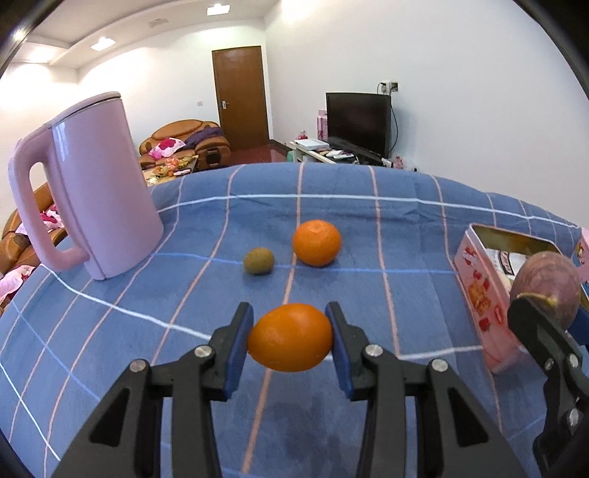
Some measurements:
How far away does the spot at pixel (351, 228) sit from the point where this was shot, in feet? about 0.8ft
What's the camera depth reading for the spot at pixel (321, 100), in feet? about 6.6ft
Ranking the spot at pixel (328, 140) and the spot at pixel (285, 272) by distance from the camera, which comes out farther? the spot at pixel (328, 140)
